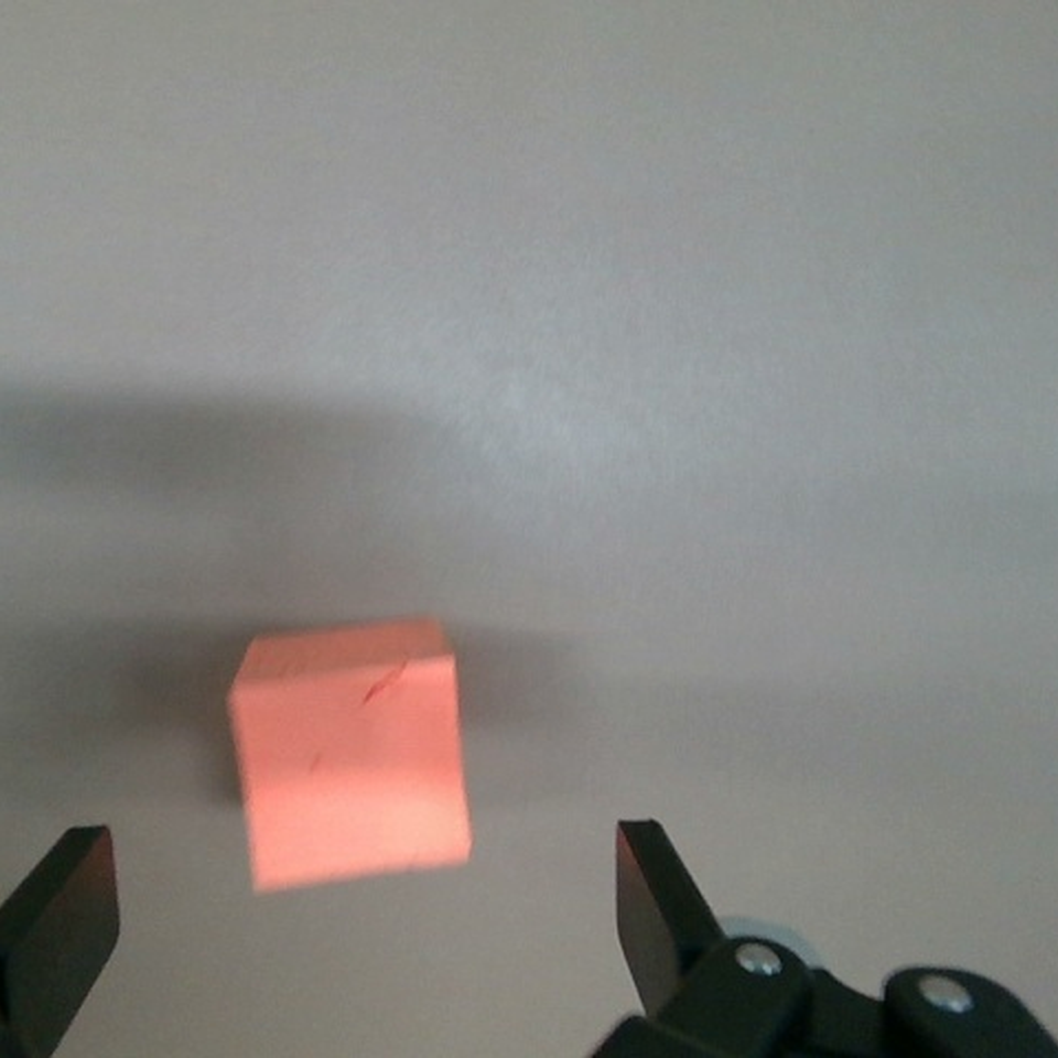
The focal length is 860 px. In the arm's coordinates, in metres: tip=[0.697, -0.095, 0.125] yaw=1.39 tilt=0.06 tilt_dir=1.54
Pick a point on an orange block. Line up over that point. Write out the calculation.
Orange block: at (353, 754)
Going straight down, the gripper lands at: (366, 718)
Error right in the image ≈ -0.004 m
Error up in the image ≈ -0.011 m
Image right, in the arm's axes = (cos(yaw), sin(yaw)) = (cos(1.39), sin(1.39)) = (0.180, 0.984)
Image up, in the arm's axes = (-sin(yaw), cos(yaw)) = (-0.984, 0.180)
Move = error right × image right + error up × image up = -0.004 × (0.180, 0.984) + (-0.011) × (-0.984, 0.180) = (0.010, -0.006) m
New position = tip + move = (0.697, -0.095) + (0.010, -0.006) = (0.707, -0.101) m
Length of the move = √(0.010² + (-0.006)²) = 0.012 m
Lined up before moving (within 0.02 m)? 0.012 < 0.02, so yes
